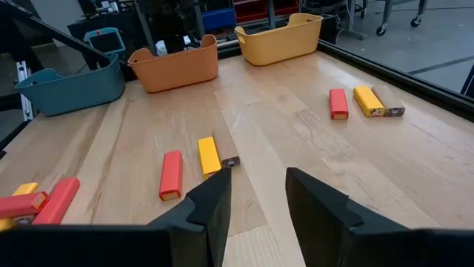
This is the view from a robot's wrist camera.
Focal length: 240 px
To carry something from the red bar seen at <49, 216> over to the red block seen at <172, 170>, which direction in the camera image does the arm travel, left or right?

Right.

In a horizontally flipped copy of this photo, is the red bar seen at <49, 216> to the right or left of the yellow block seen at <206, 144>?

Right.

After mirroring the image left-to-right, which would appear higher, the red bar seen at <49, 216> or the red block seen at <172, 170>?

The red block.

